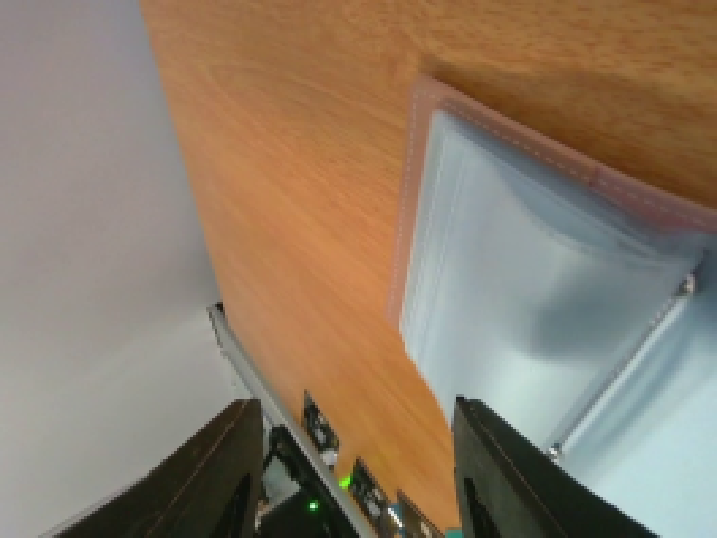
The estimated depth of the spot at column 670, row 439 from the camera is 9.4 centimetres.
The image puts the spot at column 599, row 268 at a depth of 9.2 centimetres.
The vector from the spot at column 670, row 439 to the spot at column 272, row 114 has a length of 20.0 centimetres.
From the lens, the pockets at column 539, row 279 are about 10.6 centimetres away.
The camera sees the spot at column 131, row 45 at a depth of 42.2 centimetres.
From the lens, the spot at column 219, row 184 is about 34.8 centimetres away.
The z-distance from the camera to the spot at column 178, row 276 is 59.0 centimetres.
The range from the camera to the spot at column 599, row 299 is 9.5 centimetres.
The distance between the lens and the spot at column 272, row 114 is 21.8 centimetres.
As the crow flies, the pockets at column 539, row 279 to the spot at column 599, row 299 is 1.5 centimetres.
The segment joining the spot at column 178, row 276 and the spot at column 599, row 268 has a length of 57.5 centimetres.
